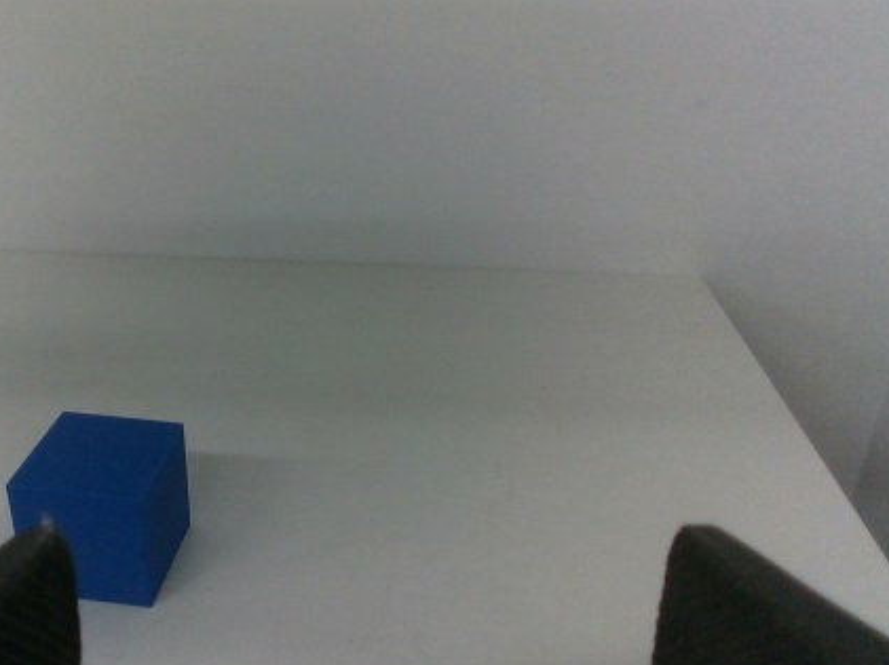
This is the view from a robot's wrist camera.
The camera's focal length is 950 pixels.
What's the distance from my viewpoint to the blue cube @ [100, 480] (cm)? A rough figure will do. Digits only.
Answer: 34
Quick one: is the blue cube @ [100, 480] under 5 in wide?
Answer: yep
